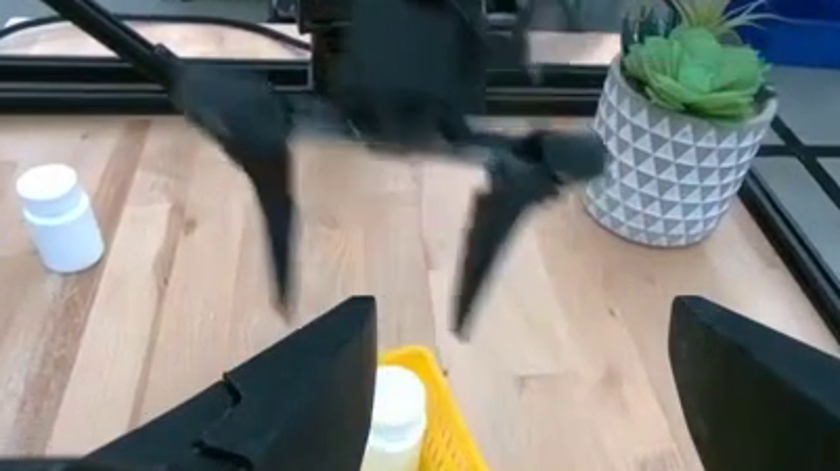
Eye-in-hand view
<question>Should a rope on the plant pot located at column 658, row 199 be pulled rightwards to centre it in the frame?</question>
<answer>no</answer>
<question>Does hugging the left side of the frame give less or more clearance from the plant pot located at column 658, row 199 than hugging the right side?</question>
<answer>more</answer>
